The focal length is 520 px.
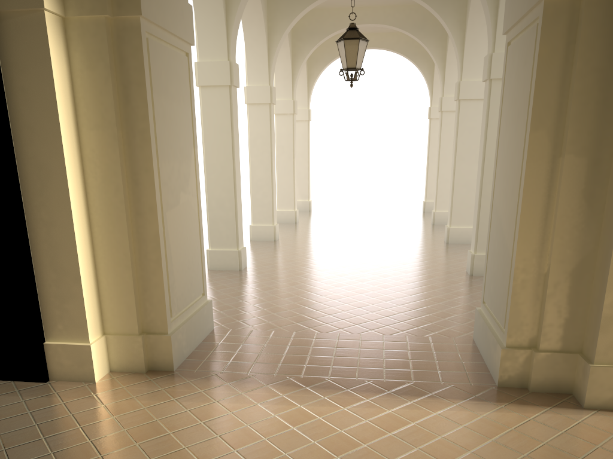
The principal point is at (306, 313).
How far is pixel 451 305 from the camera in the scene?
832 centimetres

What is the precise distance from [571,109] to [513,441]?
9.56 feet

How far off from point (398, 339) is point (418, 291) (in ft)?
8.33

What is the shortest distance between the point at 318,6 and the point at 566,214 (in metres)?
14.1

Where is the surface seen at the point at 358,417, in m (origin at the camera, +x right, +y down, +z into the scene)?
(0.48, 0.96, 4.83)

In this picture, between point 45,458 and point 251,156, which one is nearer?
point 45,458

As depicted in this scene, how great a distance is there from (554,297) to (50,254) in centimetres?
500

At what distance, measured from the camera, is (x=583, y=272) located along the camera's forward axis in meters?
4.95

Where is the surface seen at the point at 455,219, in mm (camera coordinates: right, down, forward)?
(3905, -2470, 13761)

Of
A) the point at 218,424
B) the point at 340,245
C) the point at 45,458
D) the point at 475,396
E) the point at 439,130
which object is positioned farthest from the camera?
the point at 439,130

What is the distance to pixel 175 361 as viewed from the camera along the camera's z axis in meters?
5.91

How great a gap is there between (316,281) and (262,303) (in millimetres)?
1758

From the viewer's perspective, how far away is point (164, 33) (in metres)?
5.47

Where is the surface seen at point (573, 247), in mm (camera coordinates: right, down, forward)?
(2489, -616, 4892)

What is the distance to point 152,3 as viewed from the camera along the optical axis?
200 inches

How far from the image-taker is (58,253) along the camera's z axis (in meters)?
5.27

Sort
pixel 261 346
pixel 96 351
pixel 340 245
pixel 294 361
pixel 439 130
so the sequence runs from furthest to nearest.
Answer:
pixel 439 130 → pixel 340 245 → pixel 261 346 → pixel 294 361 → pixel 96 351

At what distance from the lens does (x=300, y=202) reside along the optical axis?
21.7 m

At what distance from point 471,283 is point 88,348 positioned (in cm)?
686

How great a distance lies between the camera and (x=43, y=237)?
17.2 ft

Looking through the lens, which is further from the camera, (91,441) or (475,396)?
(475,396)

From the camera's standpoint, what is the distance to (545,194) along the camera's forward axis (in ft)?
16.0

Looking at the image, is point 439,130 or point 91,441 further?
point 439,130
